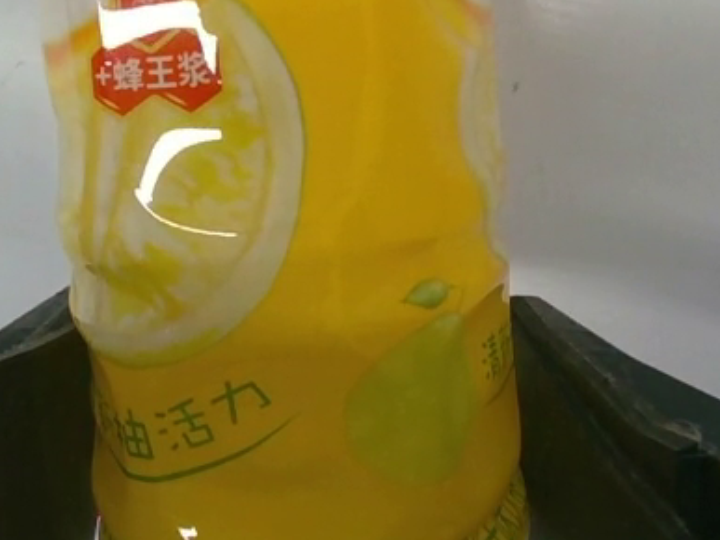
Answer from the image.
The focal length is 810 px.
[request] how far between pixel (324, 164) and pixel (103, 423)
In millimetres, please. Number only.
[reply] 47
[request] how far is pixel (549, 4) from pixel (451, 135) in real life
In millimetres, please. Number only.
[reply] 126
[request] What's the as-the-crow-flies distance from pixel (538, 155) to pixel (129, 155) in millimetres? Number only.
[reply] 147
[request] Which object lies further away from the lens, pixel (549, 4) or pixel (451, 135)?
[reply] pixel (549, 4)
